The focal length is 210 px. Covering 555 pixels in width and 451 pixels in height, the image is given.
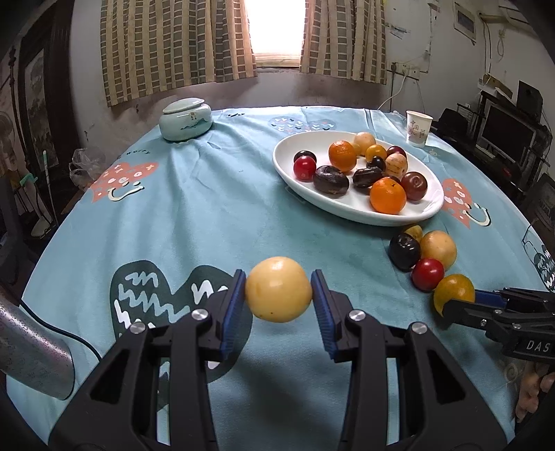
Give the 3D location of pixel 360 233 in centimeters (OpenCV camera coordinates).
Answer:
(8.9, 1.5, 21.8)

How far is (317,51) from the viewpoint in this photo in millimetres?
768

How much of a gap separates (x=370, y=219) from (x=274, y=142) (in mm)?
278

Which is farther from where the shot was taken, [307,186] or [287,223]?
[307,186]

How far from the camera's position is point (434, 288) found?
149 mm

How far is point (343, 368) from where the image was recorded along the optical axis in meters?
0.119

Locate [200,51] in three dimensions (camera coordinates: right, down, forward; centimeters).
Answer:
(-34.1, -74.5, 67.9)

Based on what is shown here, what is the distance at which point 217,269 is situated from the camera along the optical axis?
185 mm

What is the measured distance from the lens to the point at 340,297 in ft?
0.312

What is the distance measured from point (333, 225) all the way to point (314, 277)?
12.4 cm

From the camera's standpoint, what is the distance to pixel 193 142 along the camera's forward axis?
0.419 m

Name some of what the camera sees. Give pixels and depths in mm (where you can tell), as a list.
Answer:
- plate [350, 212]: 194 mm
- pale yellow round fruit [278, 291]: 102 mm
- pale green lidded jar [186, 119]: 413 mm
- paper cup [419, 128]: 397 mm
- metal tube [31, 347]

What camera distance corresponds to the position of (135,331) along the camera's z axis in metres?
0.061

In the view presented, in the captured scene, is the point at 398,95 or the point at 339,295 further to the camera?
the point at 398,95

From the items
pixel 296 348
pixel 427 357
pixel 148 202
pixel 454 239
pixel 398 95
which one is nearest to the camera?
pixel 427 357

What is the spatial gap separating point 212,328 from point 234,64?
1052 millimetres

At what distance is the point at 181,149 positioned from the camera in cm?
39.7

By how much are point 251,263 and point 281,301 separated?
0.095 m
